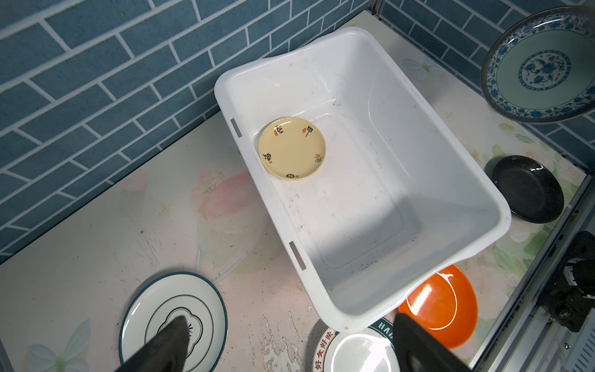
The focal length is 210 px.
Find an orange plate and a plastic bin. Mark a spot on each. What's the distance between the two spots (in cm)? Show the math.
Orange plate: pixel (441, 306), depth ~ 39.6 cm
Plastic bin: pixel (434, 161), depth ~ 36.7 cm
Gap in the image plane ~ 25.3 cm
Depth gap = 39.6 - 36.7 = 2.9 cm
Distance = sqrt(gap in the image plane**2 + depth gap**2) = sqrt(25.3**2 + 2.9**2) = 25.5 cm
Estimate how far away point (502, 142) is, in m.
0.518
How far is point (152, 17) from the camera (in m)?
0.312
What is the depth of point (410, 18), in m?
0.625
